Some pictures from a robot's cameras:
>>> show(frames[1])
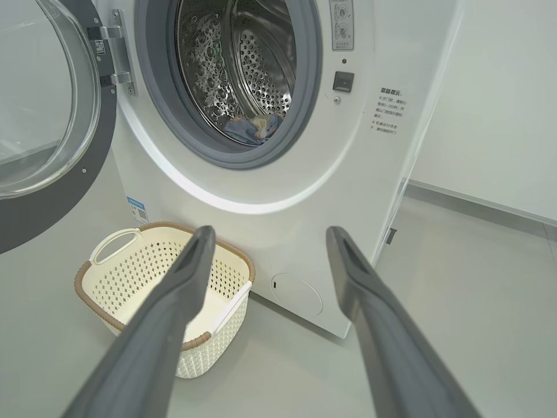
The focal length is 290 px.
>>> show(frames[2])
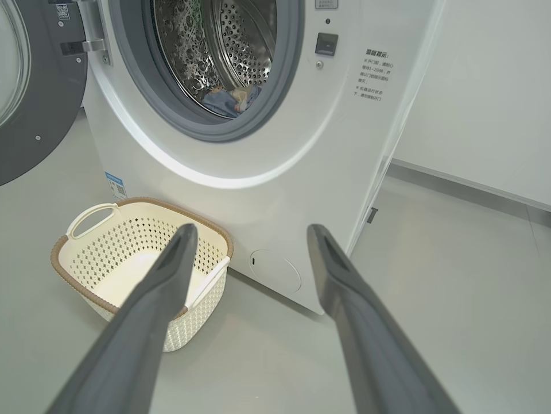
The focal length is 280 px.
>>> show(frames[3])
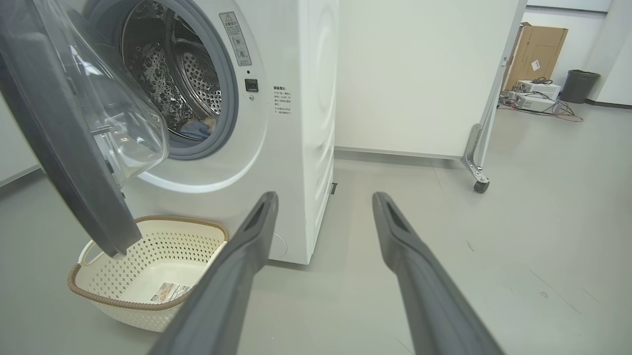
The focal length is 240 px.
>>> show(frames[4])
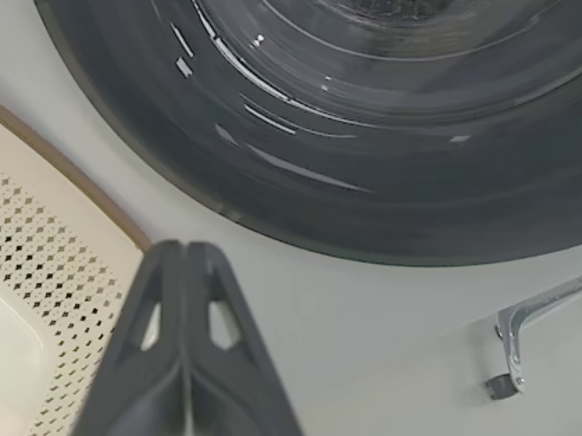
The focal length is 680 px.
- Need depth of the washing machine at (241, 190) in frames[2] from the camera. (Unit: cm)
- Approximately 44.6 centimeters.
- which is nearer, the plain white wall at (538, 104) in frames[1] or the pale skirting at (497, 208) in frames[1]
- That's the plain white wall.
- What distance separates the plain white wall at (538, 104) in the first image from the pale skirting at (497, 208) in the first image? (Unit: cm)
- That's roughly 31.4 centimeters.
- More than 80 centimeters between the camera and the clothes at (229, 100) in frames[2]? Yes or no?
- no
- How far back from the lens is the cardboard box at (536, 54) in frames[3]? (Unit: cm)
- 224.0 centimeters.
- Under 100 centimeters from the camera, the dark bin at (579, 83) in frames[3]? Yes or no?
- no
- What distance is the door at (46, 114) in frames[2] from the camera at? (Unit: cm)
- 39.8 centimeters.
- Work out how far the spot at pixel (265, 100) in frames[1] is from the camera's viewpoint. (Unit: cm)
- Maybe 68.9 centimeters.
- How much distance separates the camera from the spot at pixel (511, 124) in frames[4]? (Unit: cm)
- Approximately 43.5 centimeters.
